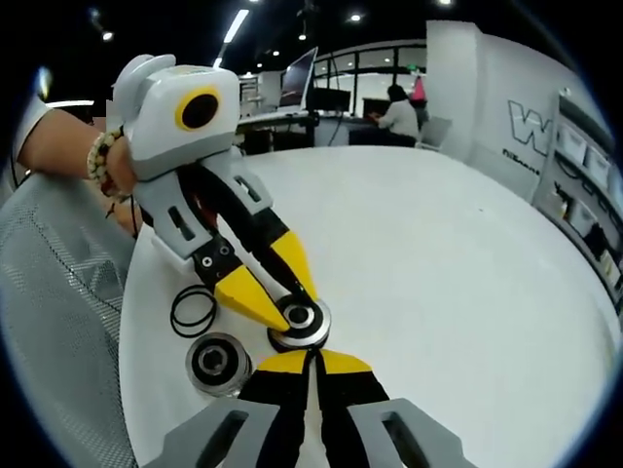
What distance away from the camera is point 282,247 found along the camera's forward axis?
0.418 feet

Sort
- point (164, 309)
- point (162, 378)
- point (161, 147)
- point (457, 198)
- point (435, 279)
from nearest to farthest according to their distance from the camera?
point (161, 147) < point (162, 378) < point (164, 309) < point (435, 279) < point (457, 198)

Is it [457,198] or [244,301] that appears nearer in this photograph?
[244,301]

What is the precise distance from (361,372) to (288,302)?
0.07 metres

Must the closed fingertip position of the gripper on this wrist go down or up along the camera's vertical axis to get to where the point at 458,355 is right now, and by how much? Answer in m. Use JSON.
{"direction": "down", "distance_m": 0.022}

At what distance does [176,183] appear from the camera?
0.10 metres

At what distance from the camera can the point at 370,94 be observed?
268.5 centimetres

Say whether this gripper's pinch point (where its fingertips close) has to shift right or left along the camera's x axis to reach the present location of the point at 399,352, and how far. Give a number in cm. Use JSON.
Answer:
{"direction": "right", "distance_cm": 5.7}

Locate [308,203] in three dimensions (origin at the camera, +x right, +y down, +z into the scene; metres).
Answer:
(-0.009, -0.063, 0.286)

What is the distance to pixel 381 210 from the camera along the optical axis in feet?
0.92

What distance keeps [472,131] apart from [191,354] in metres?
2.43

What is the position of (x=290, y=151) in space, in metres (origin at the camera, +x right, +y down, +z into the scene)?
(-0.067, -0.276, 0.541)

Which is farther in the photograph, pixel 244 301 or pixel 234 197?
pixel 234 197

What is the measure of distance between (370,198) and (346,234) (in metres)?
0.12

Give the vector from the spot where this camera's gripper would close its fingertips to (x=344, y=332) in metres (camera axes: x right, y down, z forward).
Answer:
(0.017, -0.001, 0.012)

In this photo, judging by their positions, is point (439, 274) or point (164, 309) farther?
point (439, 274)

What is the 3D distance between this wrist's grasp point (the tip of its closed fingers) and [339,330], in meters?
0.02

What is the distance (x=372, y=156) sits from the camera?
1.784 ft

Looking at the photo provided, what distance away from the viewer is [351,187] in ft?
1.11

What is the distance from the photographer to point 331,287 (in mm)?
171

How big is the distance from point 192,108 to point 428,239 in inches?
10.52

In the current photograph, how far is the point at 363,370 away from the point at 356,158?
0.54 metres

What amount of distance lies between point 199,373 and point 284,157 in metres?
0.50

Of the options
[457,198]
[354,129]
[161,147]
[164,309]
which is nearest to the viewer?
[161,147]

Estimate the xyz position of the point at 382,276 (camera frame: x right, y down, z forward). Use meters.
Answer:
(0.063, 0.026, 0.182)

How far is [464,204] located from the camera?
0.34 meters

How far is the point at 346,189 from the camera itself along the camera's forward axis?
0.33 meters
